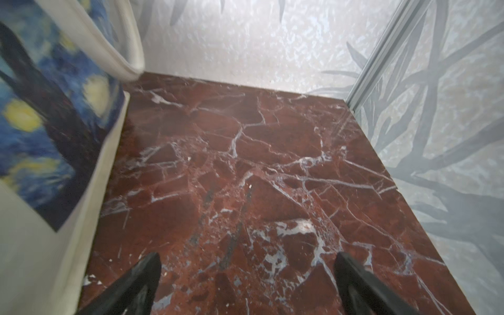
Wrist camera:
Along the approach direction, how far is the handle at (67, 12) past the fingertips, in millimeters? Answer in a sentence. The remaining forward travel before the fingers are even with the handle at (67, 12) is 51 millimeters.
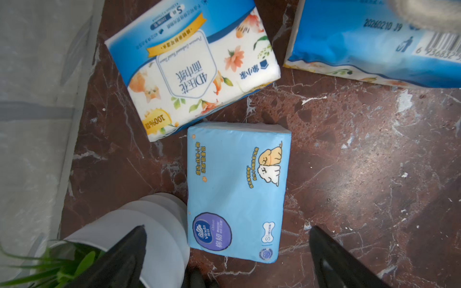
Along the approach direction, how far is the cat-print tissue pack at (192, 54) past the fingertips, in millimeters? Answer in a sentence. The remaining forward travel before the fingers are even with the cat-print tissue pack at (192, 54) is 83 millimeters.
